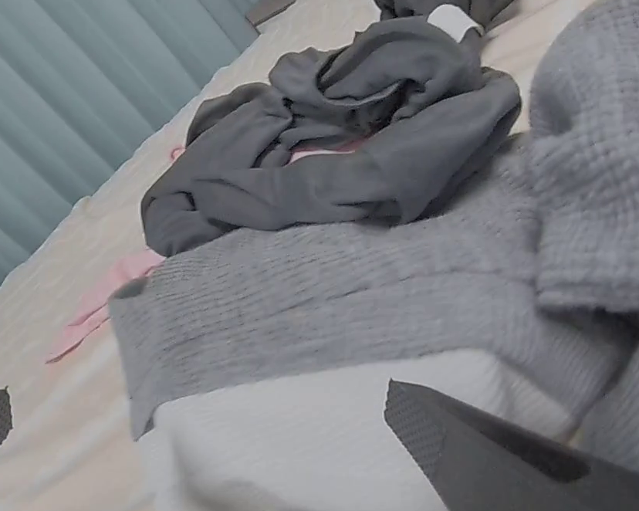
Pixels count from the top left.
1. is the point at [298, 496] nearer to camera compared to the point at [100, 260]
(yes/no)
Yes
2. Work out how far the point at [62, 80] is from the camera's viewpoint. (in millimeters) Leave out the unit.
914
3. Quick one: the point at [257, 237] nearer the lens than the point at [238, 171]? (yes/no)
Yes
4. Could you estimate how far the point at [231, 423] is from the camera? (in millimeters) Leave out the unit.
126
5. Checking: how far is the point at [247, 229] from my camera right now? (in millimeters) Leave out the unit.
204
